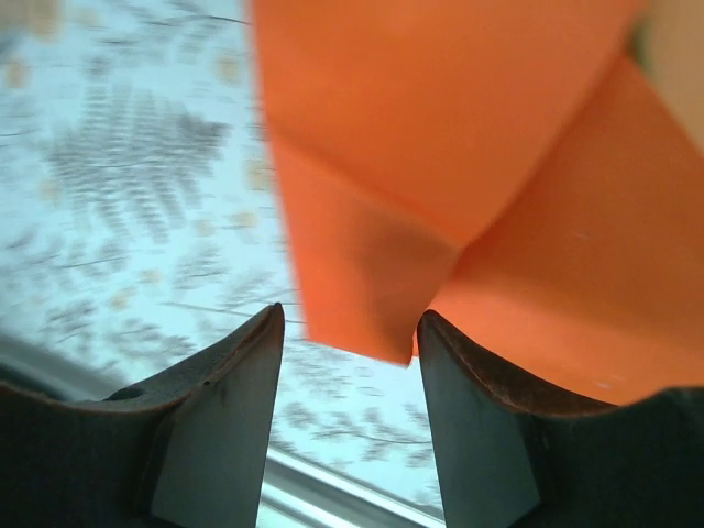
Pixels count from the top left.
the spot at pixel (195, 243) further than 5 in from cam
(yes/no)
Yes
Kindly provide the distance between the spot at pixel (195, 243) and the spot at pixel (405, 237).
Approx. 5.8 in
How much distance separates the camera from the spot at pixel (550, 179)?
Approx. 6.6 in
Does the spot at pixel (405, 237) or the spot at pixel (231, 57) sit farther from the camera?
The spot at pixel (231, 57)
Need the camera-distance difference: the spot at pixel (11, 183) minus the spot at pixel (256, 117).
Approx. 3.8 in
How far away from the viewer does the spot at pixel (536, 259) sit?
Approx. 6.9 in
